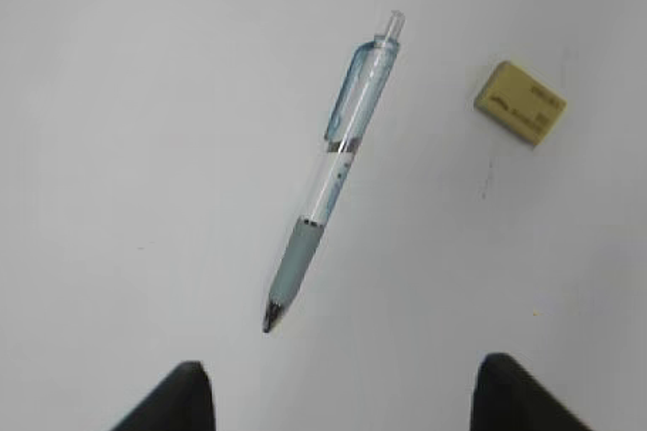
From the current fingertip position, the eraser is reached by moving 7.8 cm to the right, 1.3 cm up and 19.3 cm forward.
The gripper's remaining advance to be level with the blue pen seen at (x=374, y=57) is 19.5 cm.
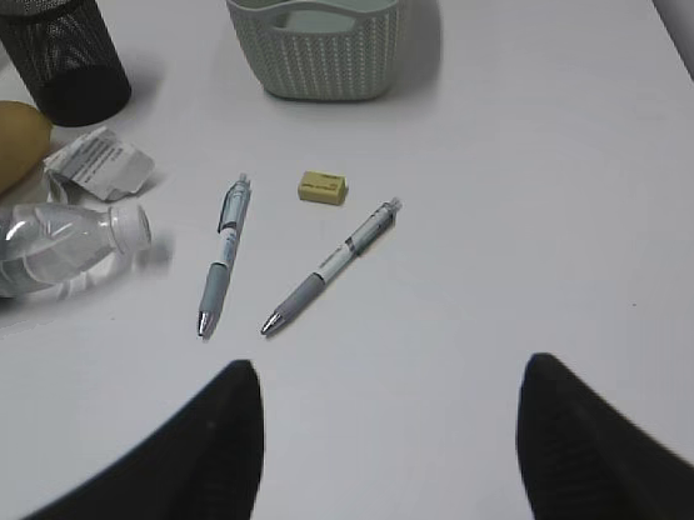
From the current fingertip position, the basket seen at (x=309, y=49) is reached by moving 5.8 cm to the left, 3.5 cm up and 42.2 cm forward.
The gripper's remaining advance to be level with the eraser is 34.9 cm.
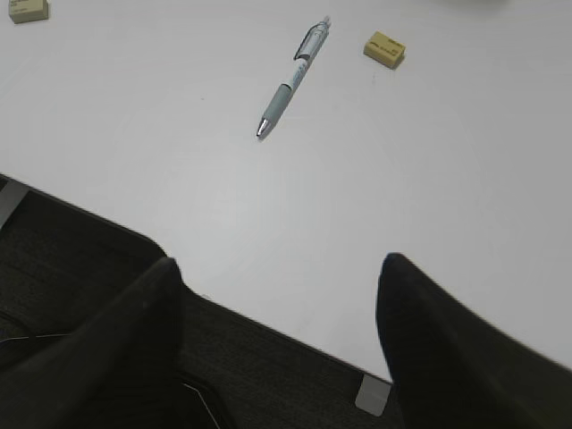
From the current fingertip position, the yellow eraser seen at (x=382, y=48) is reached by moving 9.4 cm to the right, 3.2 cm up and 31.3 cm forward.
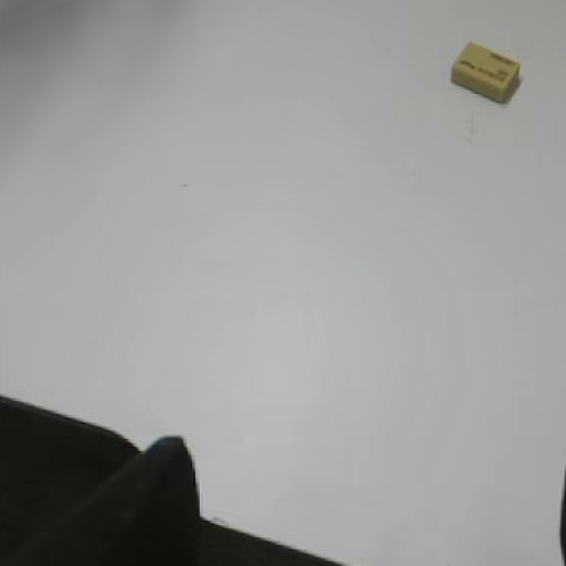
From the current fingertip position, the yellow eraser seen at (x=482, y=68) is reached by moving 5.8 cm to the right, 3.8 cm up and 31.8 cm forward.
